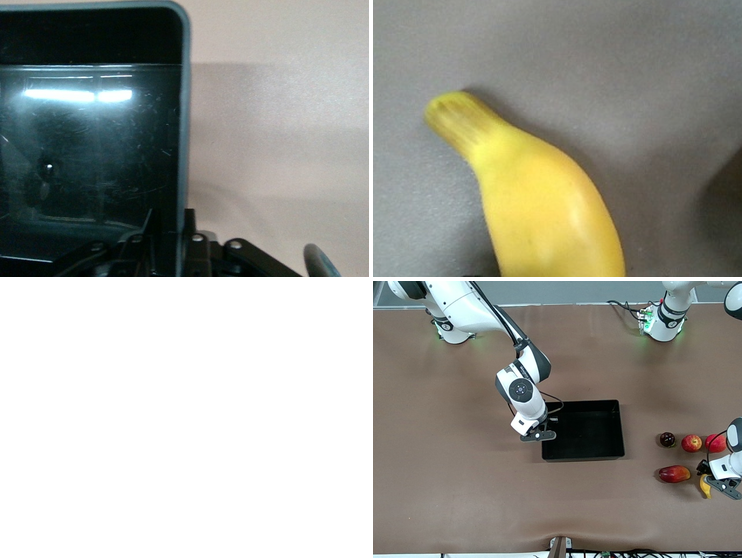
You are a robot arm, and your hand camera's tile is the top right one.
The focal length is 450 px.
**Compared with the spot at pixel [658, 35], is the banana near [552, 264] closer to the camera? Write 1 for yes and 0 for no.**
1

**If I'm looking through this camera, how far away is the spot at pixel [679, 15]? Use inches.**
6

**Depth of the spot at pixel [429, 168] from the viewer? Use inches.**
7

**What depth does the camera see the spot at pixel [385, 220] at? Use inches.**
7

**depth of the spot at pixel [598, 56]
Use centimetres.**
16

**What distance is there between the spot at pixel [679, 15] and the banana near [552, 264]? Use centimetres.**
9

